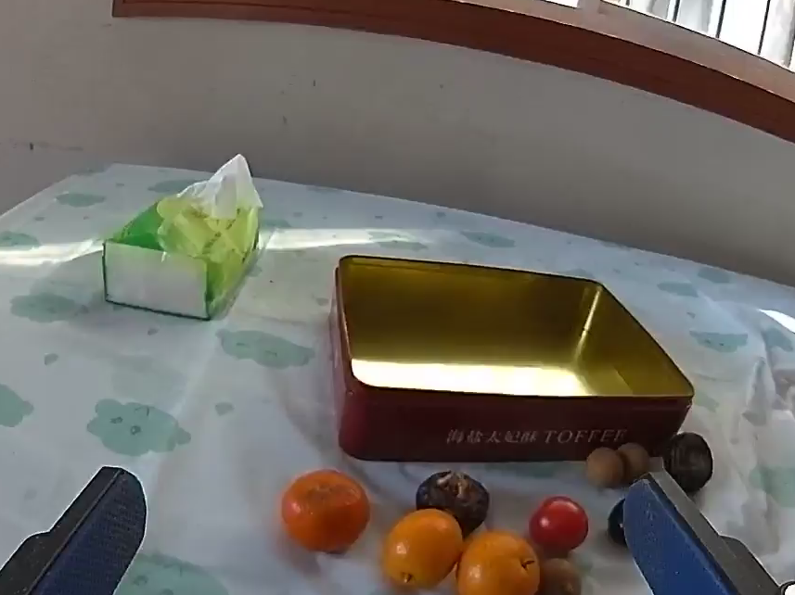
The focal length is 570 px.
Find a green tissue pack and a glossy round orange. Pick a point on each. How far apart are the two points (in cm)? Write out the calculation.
Green tissue pack: at (182, 258), depth ~ 40.7 cm
Glossy round orange: at (326, 509), depth ~ 25.0 cm
Gap across the image ~ 17.9 cm
Depth gap = 40.7 - 25.0 = 15.7 cm
Distance = sqrt(gap across the image**2 + depth gap**2) = sqrt(17.9**2 + 15.7**2) = 23.8 cm
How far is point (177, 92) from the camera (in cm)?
84.7
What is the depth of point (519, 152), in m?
0.823
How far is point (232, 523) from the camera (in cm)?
26.3
